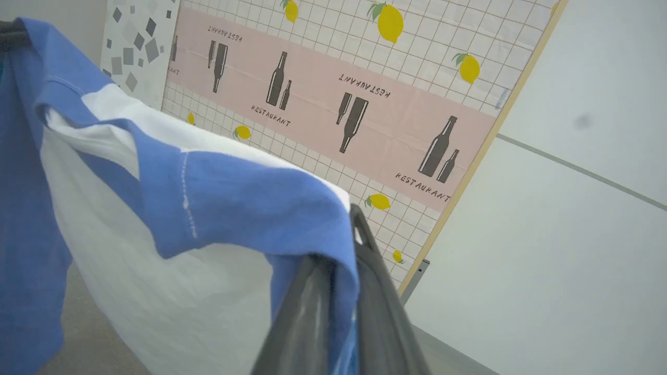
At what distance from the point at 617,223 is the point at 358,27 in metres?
0.992

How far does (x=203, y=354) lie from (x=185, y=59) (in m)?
1.164

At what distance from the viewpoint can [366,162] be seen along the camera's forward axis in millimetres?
828

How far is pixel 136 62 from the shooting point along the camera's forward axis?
1141 millimetres

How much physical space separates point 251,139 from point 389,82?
54.5cm

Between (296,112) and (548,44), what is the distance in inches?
31.65

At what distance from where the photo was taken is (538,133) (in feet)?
2.588

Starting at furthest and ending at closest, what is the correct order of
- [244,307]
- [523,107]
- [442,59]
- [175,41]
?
1. [175,41]
2. [523,107]
3. [442,59]
4. [244,307]

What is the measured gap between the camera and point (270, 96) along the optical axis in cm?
91.6

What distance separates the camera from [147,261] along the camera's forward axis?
178 mm

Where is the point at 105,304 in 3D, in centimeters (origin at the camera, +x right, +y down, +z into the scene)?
(-19.2, 10.1, 20.8)

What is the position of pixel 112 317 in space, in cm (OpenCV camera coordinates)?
(-18.9, 11.4, 21.2)

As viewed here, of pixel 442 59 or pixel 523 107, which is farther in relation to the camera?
pixel 523 107

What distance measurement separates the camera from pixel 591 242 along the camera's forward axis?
0.780 metres

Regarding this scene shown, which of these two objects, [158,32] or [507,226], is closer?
[507,226]

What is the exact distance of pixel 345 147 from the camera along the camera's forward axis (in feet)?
2.777

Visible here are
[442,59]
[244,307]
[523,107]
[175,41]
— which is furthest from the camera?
[175,41]

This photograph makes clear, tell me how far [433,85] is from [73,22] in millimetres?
1585

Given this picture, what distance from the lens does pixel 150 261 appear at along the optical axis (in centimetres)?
17.7

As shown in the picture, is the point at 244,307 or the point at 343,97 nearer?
the point at 244,307

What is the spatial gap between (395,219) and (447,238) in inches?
10.71

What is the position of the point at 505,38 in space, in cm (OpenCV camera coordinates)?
(43.6, -37.1, 63.3)

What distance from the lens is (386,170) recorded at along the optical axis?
807 millimetres
